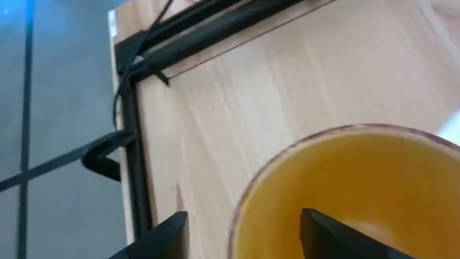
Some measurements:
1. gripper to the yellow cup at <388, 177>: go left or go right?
right
